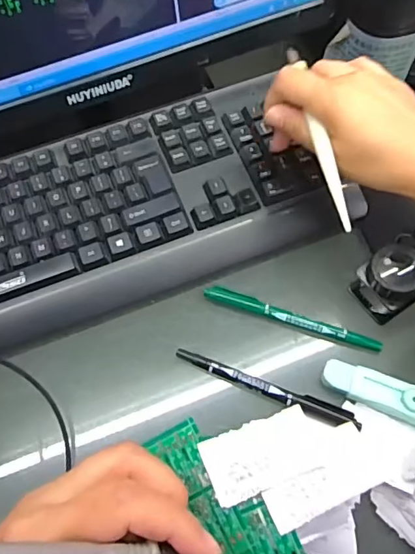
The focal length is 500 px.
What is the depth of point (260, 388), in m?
0.36
